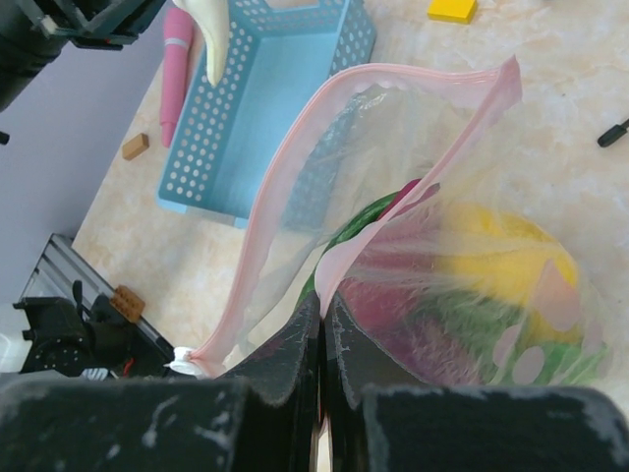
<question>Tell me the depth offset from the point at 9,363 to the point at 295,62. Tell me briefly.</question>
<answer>Around 99 mm deeper.</answer>
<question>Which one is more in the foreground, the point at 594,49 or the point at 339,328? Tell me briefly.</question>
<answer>Should be the point at 339,328.</answer>
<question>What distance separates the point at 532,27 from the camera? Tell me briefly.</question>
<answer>425 mm, roughly.</answer>
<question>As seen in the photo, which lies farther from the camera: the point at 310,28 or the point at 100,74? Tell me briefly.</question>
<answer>The point at 100,74, I'd say.</answer>
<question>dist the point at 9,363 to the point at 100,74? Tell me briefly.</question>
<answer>497 mm or so.</answer>
